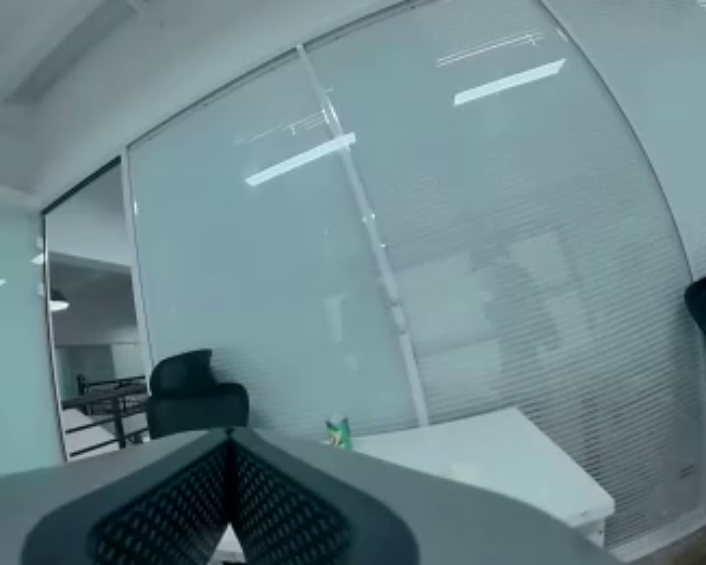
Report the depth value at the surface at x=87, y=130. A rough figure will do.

Around 1.54 m

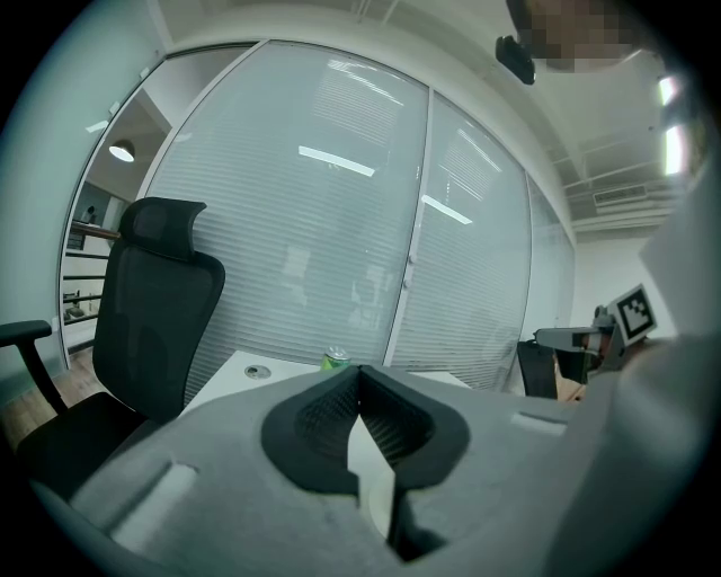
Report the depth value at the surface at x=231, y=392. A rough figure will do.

Around 0.26 m

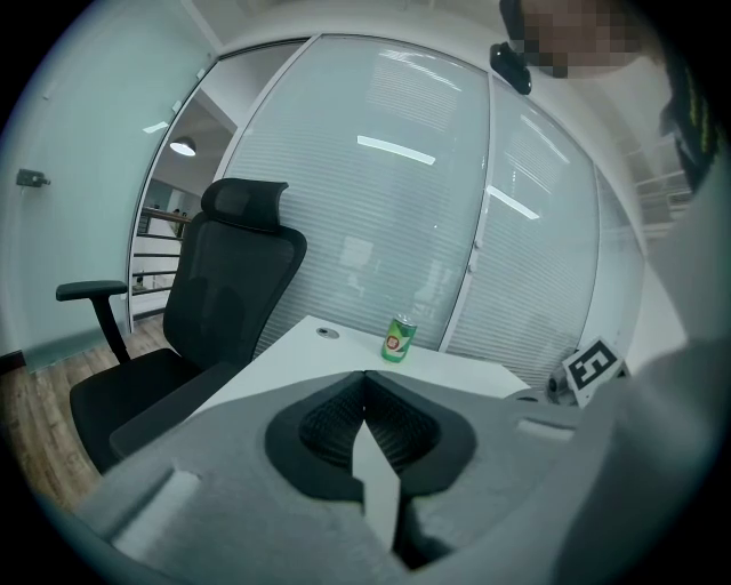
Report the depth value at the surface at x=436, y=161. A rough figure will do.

Around 0.55 m

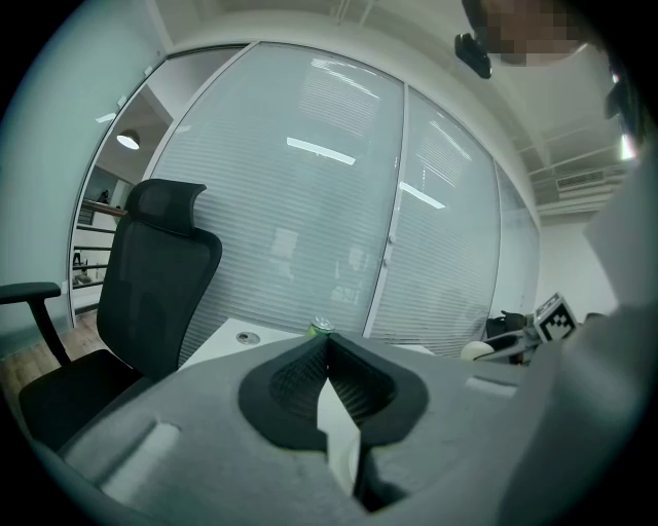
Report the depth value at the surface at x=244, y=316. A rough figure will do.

Around 0.52 m

